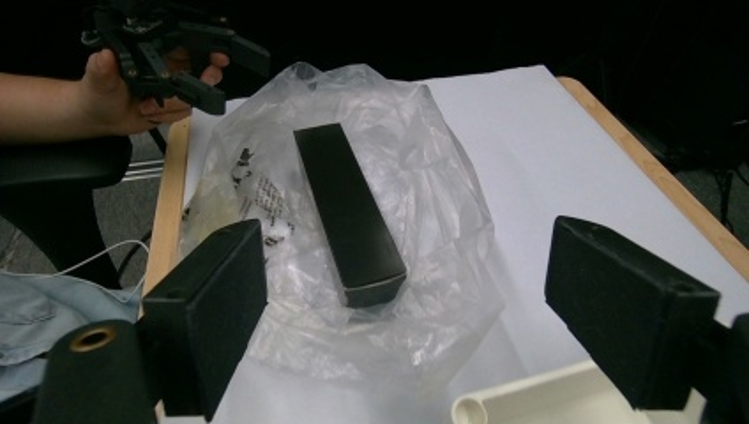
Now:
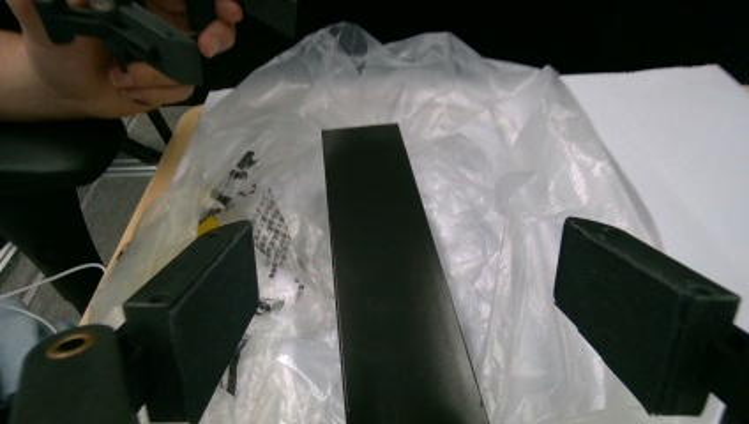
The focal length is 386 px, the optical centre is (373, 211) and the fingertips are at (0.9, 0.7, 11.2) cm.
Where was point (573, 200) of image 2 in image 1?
[435, 157]
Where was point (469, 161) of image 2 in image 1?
[387, 142]
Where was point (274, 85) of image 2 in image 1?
[261, 105]
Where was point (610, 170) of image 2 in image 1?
[450, 139]
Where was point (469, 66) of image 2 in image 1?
[379, 83]
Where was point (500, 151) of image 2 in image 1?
[404, 133]
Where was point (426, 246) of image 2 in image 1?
[369, 198]
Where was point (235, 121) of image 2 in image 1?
[235, 129]
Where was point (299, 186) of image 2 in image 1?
[279, 167]
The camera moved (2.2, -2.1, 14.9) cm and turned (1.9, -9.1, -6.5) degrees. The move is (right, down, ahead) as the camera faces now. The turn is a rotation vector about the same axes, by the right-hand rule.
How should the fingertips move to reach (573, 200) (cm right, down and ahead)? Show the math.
Match in image 1: (435, 157)
Lens distortion: small
Corrected for the turn = (435, 157) rotated by (-1.9, 9.1, 6.5) degrees = (505, 179)
Parallax in x = 505 − 573 = -68 px
Pixels from centre = 505 − 373 = 132 px
Depth = (focal length × move right − pixels from centre × move ahead) ÷ parallax = (386 × 2.2 − 132 × 14.9) ÷ (-68) = (849.2 − 1966.8) ÷ (-68) = -1117.6 ÷ (-68) = 16.4 cm
Right of the camera = (x − centre x) × depth ÷ focal length = (573 − 373) × 16.4 ÷ 386 = 8.5 cm
Down from the camera = (y − centre y) × depth ÷ focal length = (200 − 211) × 16.4 ÷ 386 = -0.5 cm
Offset = (right, down, depth) − fingertips = (8.5, -0.5, 16.4) − (0.9, 0.7, 11.2) = (7.6, -1.2, 5.2) cm
If I closed now, would that point be between the fingertips? no
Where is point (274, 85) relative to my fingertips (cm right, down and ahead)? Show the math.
Match in image 1: (261, 105)
Lens distortion: small
Corrected for the turn = (261, 105) rotated by (-1.9, 9.1, 6.5) degrees = (337, 113)
Parallax in x = 337 − 274 = 63 px
Pixels from centre = 337 − 373 = -36 px
Depth = (focal length × move right − pixels from centre × move ahead) ÷ parallax = (386 × 2.2 − (-36) × 14.9) ÷ 63 = (849.2 − (-536.4)) ÷ 63 = 1385.6 ÷ 63 = 22.0 cm
Right of the camera = (x − centre x) × depth ÷ focal length = (274 − 373) × 22.0 ÷ 386 = -5.6 cm
Down from the camera = (y − centre y) × depth ÷ focal length = (85 − 211) × 22.0 ÷ 386 = -7.2 cm
Offset = (right, down, depth) − fingertips = (-5.6, -7.2, 22.0) − (0.9, 0.7, 11.2) = (-6.5, -7.9, 10.8) cm
If I closed now, would that point be between the fingertips? no
